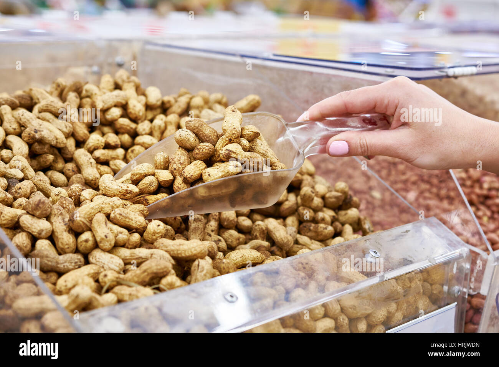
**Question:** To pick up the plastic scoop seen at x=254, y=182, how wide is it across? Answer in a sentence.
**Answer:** The breadth of the plastic scoop seen at x=254, y=182 is about 0.086 m.

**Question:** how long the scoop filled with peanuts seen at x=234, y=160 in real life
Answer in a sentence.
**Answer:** In real life, the scoop filled with peanuts seen at x=234, y=160 is about 0.248 m long.

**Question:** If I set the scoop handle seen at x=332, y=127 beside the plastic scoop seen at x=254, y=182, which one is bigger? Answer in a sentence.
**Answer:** Of the two objects, the scoop handle seen at x=332, y=127 and the plastic scoop seen at x=254, y=182, the larger is the plastic scoop.

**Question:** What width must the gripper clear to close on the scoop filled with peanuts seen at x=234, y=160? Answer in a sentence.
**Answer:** The real-world width of the scoop filled with peanuts seen at x=234, y=160 is close to 0.093 m.

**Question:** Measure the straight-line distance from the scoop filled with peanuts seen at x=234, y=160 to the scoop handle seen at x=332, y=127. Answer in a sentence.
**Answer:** A string stretched from the scoop filled with peanuts seen at x=234, y=160 to the scoop handle seen at x=332, y=127 would measure 0.103 m.

